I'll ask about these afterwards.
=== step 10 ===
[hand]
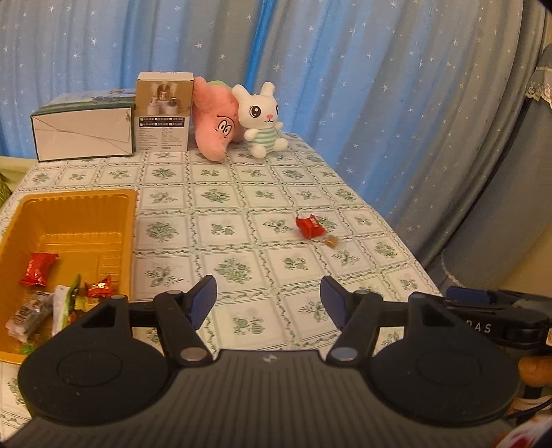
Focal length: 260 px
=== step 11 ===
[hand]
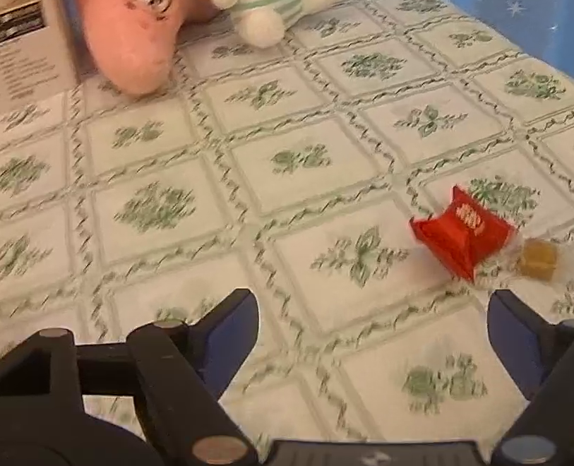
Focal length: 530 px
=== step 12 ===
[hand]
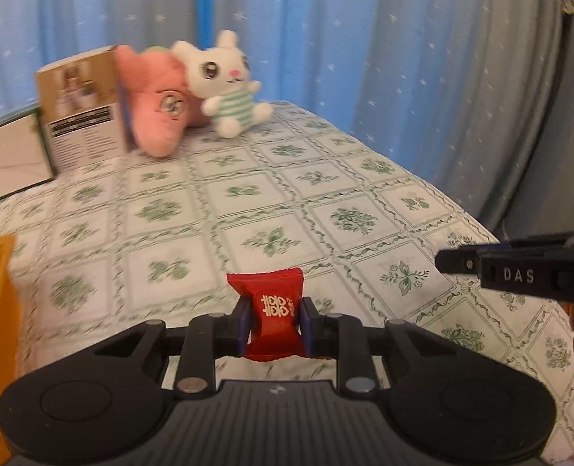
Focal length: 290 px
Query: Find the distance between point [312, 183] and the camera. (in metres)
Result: Roughly 0.356 m.
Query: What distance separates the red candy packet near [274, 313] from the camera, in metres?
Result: I'd estimate 0.138 m.
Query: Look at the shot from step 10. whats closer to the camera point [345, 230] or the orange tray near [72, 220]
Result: The nearer one is the orange tray near [72, 220].
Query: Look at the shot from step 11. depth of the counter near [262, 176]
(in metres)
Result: It's 0.340 m away.
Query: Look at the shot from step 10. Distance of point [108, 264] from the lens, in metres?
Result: Close to 0.314 m.
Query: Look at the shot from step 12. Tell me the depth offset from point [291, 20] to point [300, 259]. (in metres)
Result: About -0.296 m.
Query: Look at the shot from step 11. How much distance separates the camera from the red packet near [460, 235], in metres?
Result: Roughly 0.262 m.
